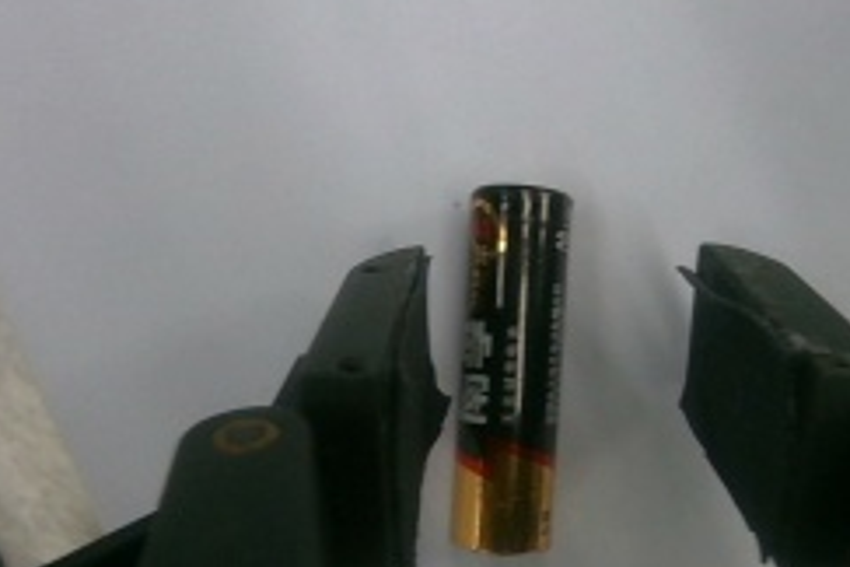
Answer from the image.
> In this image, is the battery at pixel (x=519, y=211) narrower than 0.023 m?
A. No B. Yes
B.
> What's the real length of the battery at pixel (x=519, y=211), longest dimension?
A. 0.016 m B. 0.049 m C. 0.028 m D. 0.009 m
B.
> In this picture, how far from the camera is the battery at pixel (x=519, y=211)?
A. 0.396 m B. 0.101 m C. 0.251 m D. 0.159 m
B.
